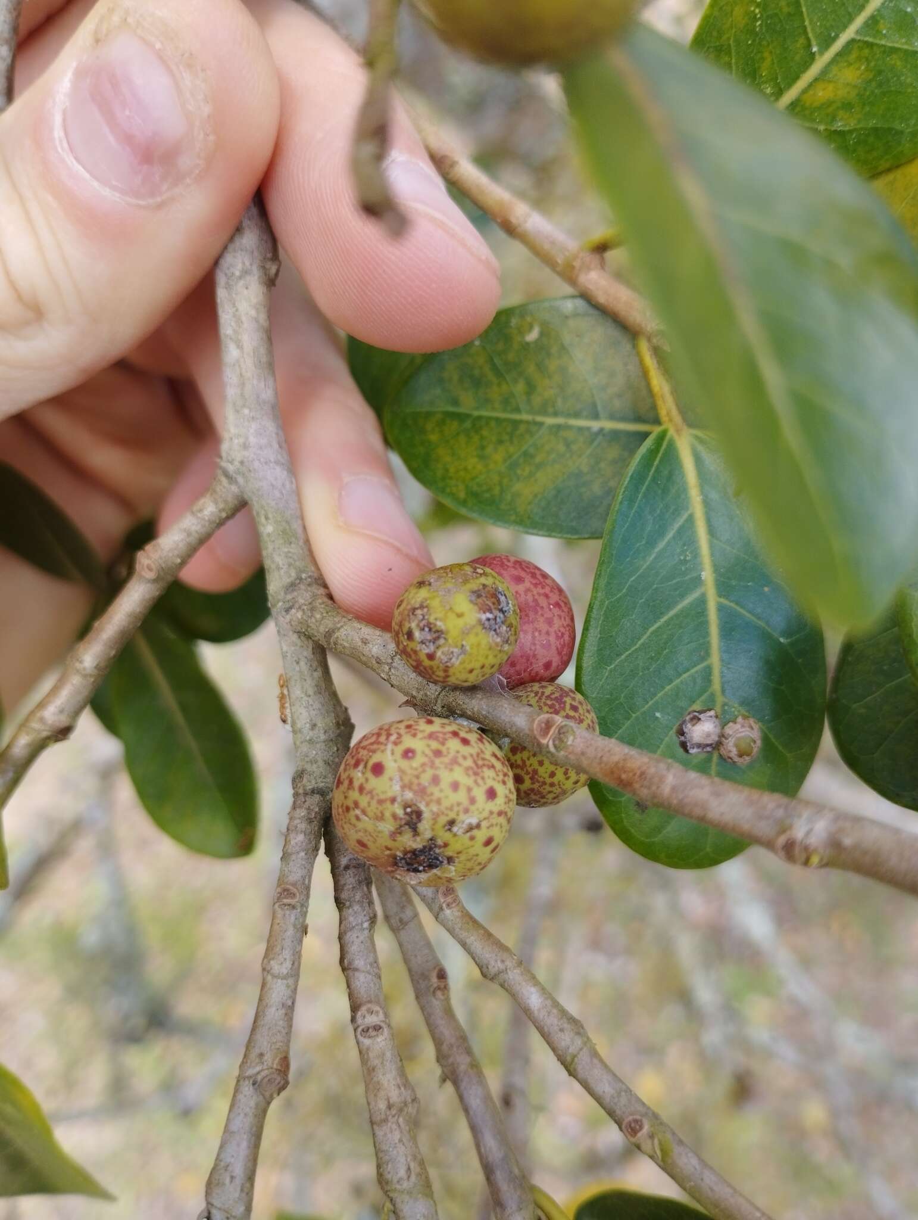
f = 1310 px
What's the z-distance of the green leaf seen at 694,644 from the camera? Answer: It's about 0.130 m away.
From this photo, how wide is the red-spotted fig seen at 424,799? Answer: I'd put it at 0.015 m.
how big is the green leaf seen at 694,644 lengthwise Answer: It measures roughly 0.043 m.
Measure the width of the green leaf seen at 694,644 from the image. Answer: It measures about 0.024 m.
